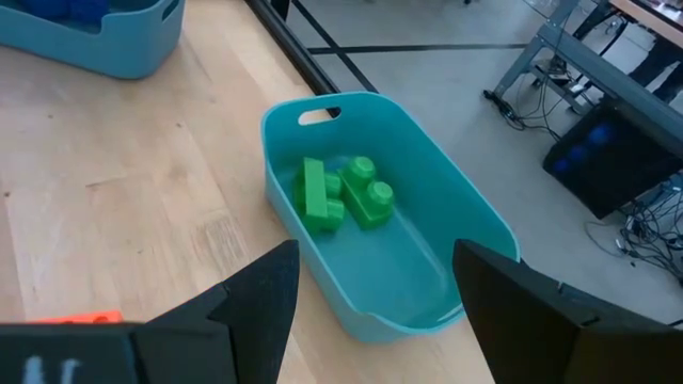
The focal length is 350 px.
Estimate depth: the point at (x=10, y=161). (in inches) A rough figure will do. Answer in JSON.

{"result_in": 10}

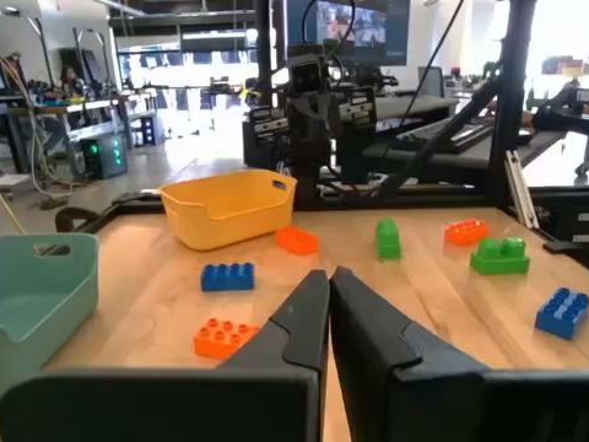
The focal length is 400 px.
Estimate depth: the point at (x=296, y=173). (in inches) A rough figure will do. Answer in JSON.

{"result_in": 29}

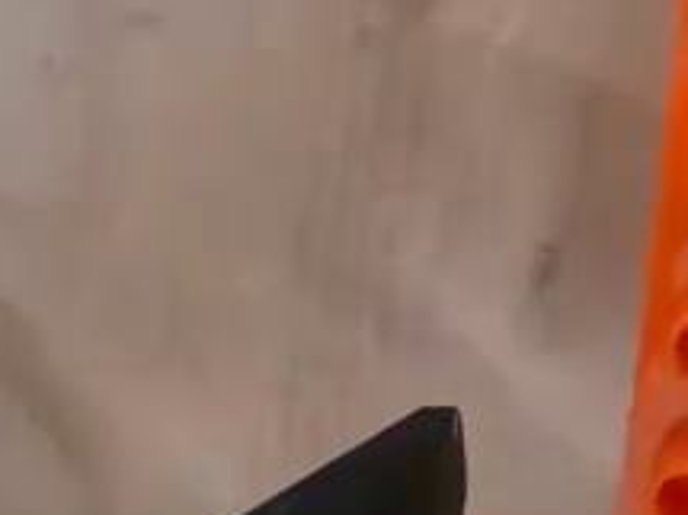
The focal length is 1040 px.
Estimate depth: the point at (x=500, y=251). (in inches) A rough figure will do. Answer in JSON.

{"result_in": 5}

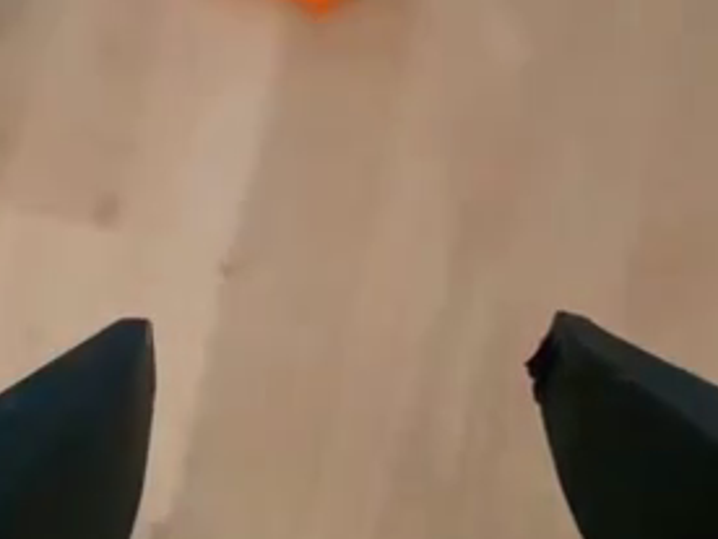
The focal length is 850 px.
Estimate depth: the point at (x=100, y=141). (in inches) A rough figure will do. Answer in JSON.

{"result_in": 12}

